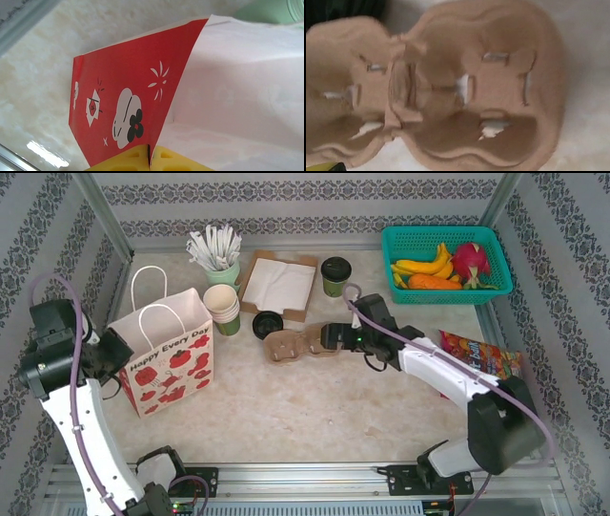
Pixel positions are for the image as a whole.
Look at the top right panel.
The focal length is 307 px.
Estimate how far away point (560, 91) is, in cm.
16.1
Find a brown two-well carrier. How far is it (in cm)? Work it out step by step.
Pixel: (423, 91)
Edges: (417, 160), (430, 8)
Size in the image = √((430 - 417)² + (160 - 8)²) = 153 px
Physical size ≈ 9.4 cm
Distance = focal length · physical size / size in the image = 307 · 9.4 / 153 = 18.9 cm
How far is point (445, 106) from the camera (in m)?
0.215
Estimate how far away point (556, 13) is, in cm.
21.5
